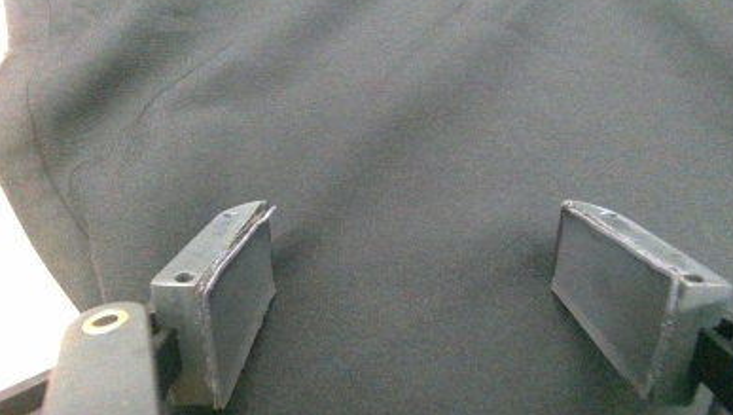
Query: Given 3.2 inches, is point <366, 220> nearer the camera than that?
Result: No
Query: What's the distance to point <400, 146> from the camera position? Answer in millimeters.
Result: 129 millimeters
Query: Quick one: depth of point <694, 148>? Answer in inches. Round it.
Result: 5 inches
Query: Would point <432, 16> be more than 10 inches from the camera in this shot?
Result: No
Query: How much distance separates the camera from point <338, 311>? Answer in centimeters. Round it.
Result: 10 centimeters
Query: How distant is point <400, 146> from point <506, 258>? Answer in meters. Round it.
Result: 0.05 meters
